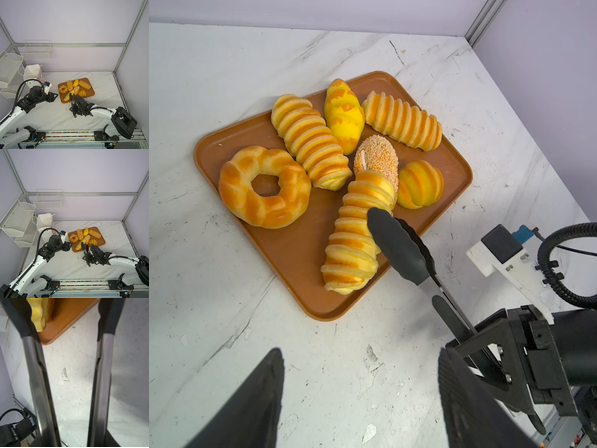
* **range to the orange-brown tray near column 292, row 252 from gripper tips:** 232 millimeters
* **side shift to align with the ridged long roll near column 354, row 240:** Left by 9 millimeters
* **the ridged long roll near column 354, row 240 approach depth from fingertips:** 188 millimeters
